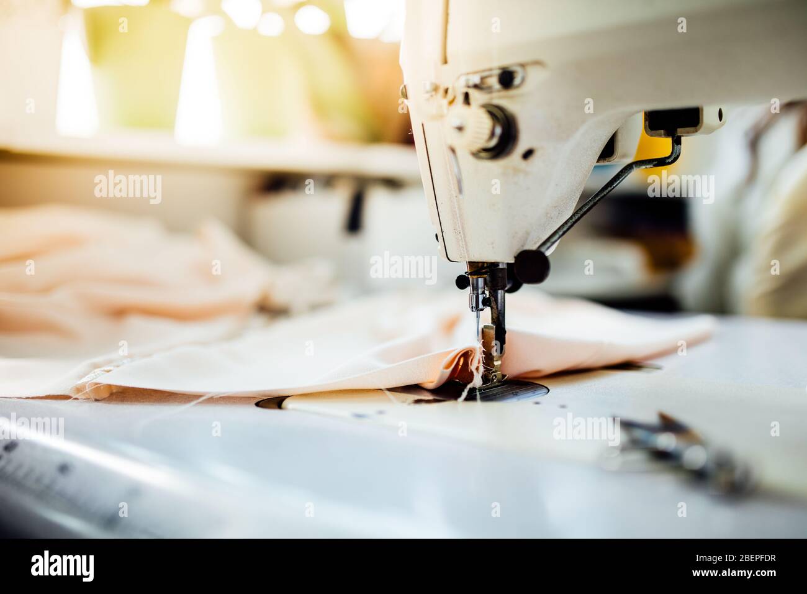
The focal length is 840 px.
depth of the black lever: 367 millimeters
